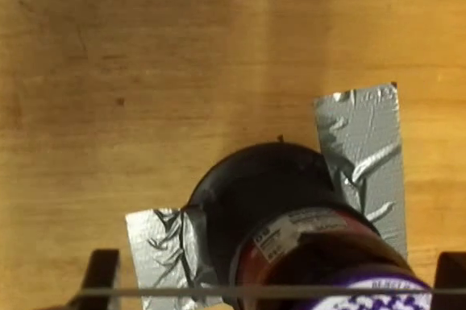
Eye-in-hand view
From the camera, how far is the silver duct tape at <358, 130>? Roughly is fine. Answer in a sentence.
The camera's distance to the silver duct tape at <358, 130> comes out to 34 cm.
